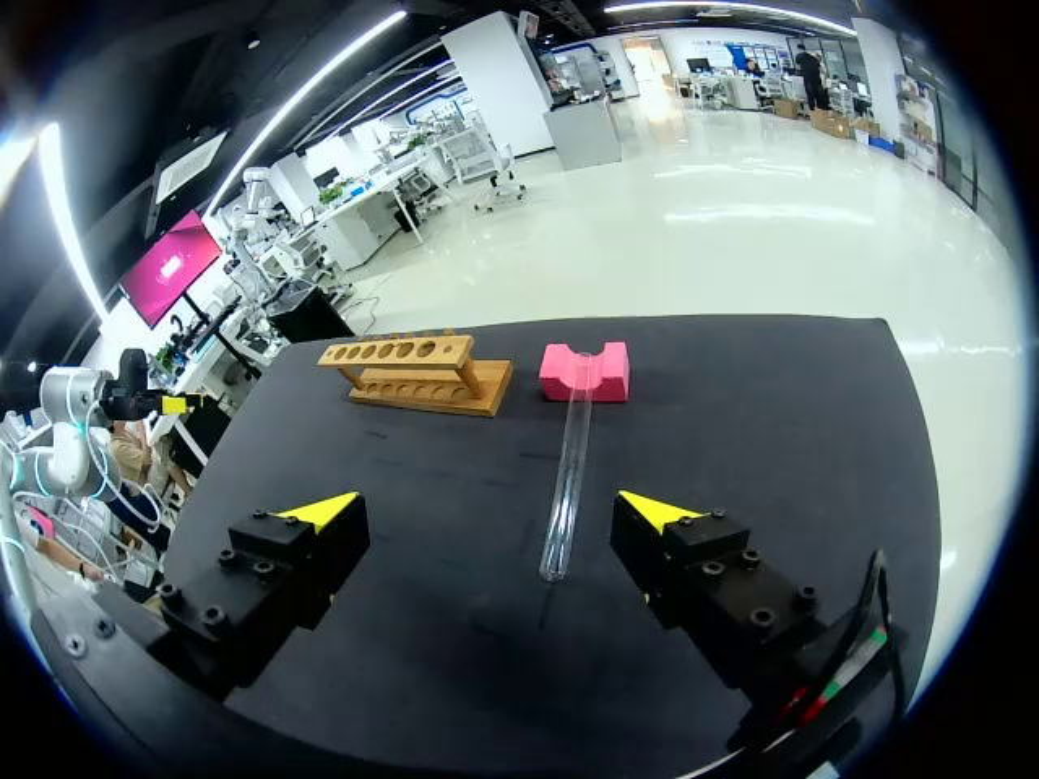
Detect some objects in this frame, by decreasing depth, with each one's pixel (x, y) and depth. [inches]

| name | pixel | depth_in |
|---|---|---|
| white office chair | [504, 185] | 125.3 |
| white desk | [388, 182] | 117.3 |
| white office chair | [469, 153] | 108.3 |
| wooden test tube rack | [437, 372] | 16.2 |
| pink test tube holder | [609, 370] | 11.4 |
| clear glass test tube | [564, 508] | 10.3 |

